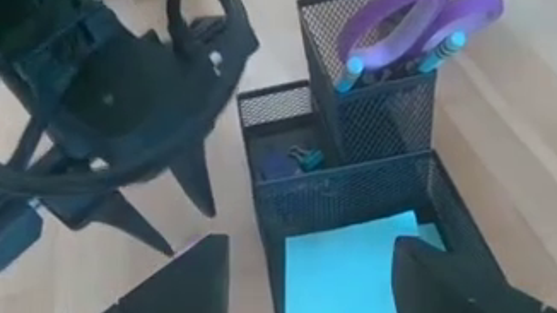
Tell me the depth offset from point (356, 170) to point (2, 93). In inches, please. Leave out the unit.
7.8
Which is at less depth: point (24, 118) or point (404, 267)?
point (404, 267)
Checking: how far is point (467, 147) from my camera right now in inches? Leave out the unit.
14.6
Where along the depth axis is point (120, 62), counting from the camera in inches? Leave out the unit.
9.7
At what distance from the camera does point (380, 228) appear in inches? Leave out the unit.
12.5
